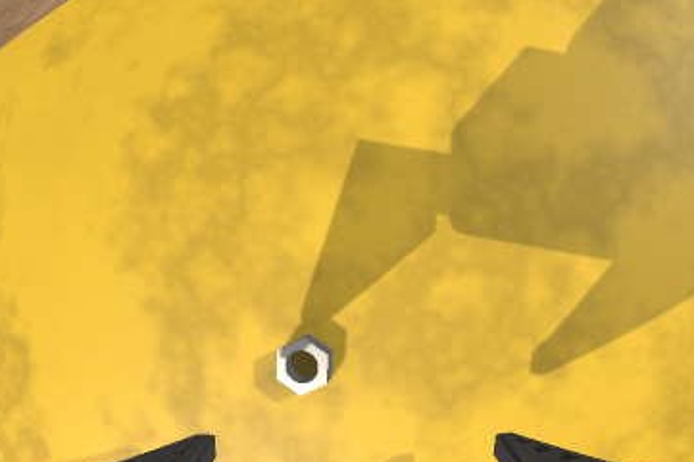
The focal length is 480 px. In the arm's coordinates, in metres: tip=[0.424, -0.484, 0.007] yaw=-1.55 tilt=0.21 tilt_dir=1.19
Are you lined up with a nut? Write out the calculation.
Nut: at (293, 376)
Spot straight below the gripper: (370, 416)
Error right in the picture ≈ -0.029 m
Error up in the picture ≈ 0.017 m
Picture right, in the arm's axes = (cos(yaw), sin(yaw)) = (cos(-1.55), sin(-1.55)) = (0.021, -1.000)
Picture up, in the arm's axes = (-sin(yaw), cos(yaw)) = (1.000, 0.021)
Move = error right × picture right + error up × picture up = -0.029 × (0.021, -1.000) + 0.017 × (1.000, 0.021) = (0.016, 0.029) m
New position = tip + move = (0.424, -0.484) + (0.016, 0.029) = (0.440, -0.455) m
Length of the move = √(0.016² + 0.029²) = 0.033 m
Lined up (within 0.02 m)? 0.033 ≥ 0.02, so no
